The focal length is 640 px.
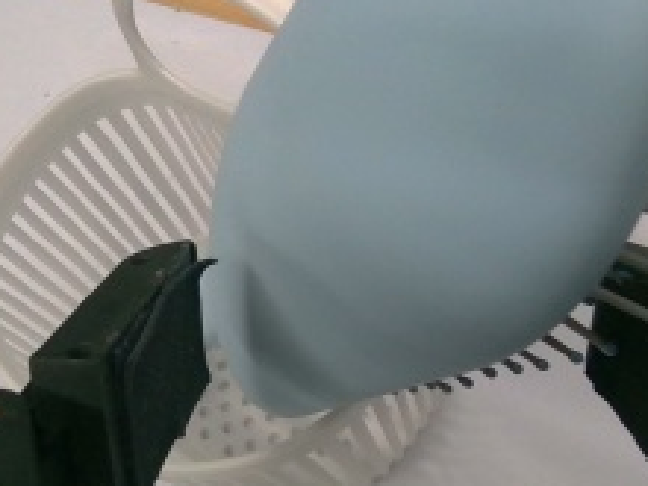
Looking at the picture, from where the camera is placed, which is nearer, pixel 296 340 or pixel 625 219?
pixel 625 219

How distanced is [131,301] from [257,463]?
6.2 cm

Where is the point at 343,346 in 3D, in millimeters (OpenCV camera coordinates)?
(3, 17, 105)

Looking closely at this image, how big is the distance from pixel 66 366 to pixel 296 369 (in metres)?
0.06

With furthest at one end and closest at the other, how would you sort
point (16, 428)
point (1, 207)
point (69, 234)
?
point (69, 234) → point (1, 207) → point (16, 428)

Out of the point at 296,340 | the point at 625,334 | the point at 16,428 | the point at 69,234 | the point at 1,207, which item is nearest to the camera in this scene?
the point at 16,428

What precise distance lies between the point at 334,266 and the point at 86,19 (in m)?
0.36

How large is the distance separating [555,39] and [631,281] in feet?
0.13

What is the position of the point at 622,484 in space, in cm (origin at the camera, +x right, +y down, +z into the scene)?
(9.3, 7.5, 19.2)

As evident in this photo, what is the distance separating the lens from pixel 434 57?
8.1 cm

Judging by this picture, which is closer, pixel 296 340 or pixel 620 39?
pixel 620 39

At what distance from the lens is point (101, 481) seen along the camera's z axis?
0.234 ft

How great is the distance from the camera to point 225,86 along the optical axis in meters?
0.34

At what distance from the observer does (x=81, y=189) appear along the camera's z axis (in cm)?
22.0

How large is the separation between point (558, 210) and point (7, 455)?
66 millimetres

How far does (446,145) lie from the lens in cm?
8.4

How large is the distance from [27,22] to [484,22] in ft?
1.33

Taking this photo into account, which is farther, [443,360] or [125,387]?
[443,360]

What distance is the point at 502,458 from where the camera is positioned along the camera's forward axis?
0.20m

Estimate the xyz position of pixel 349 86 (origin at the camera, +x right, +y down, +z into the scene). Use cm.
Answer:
(0.4, -2.2, 9.1)

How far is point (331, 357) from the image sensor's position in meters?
0.11

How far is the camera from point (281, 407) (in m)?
0.13

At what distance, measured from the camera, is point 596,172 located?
2.95 inches
